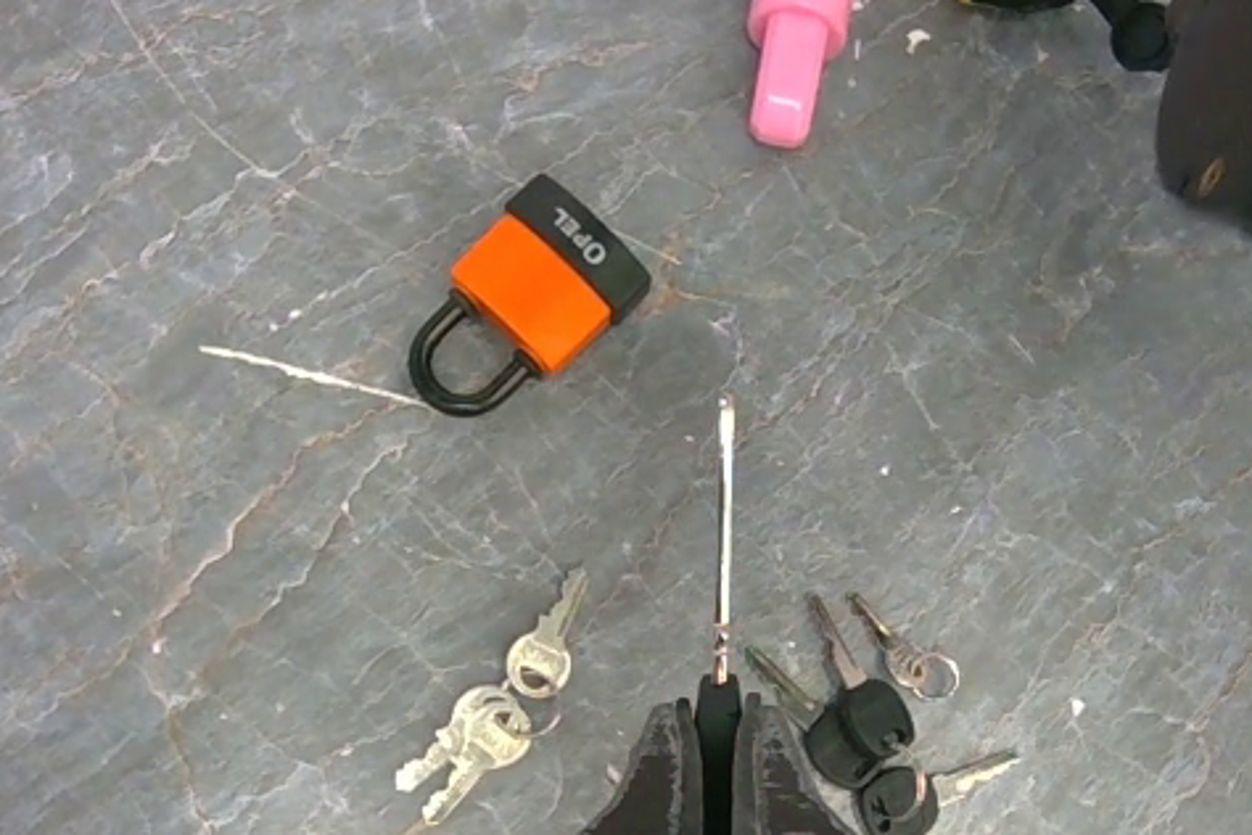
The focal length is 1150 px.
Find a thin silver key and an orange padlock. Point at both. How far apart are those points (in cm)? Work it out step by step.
Thin silver key: pixel (825, 622), depth ≈ 35.1 cm
Orange padlock: pixel (545, 278), depth ≈ 33.0 cm
Difference in the image plane ≈ 12.9 cm
Depth difference = 35.1 - 33.0 = 2.1 cm
Total distance = sqrt(difference in the image plane^2 + depth difference^2) = sqrt(12.9^2 + 2.1^2) = 13.1 cm
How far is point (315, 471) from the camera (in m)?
0.330
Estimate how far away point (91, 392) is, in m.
0.322
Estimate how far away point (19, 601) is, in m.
0.310
